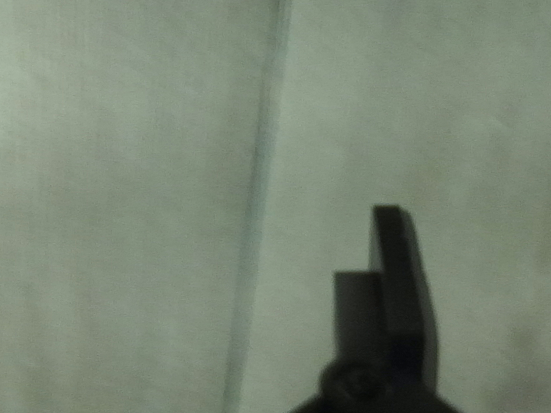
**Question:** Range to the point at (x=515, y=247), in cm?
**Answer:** about 35.1 centimeters

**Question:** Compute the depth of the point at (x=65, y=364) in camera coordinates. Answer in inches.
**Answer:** about 14.7 inches

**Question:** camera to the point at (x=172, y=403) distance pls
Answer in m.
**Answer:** about 0.383 meters

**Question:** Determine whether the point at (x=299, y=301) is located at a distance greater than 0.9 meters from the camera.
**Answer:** no

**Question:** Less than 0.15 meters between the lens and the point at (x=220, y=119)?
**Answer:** no

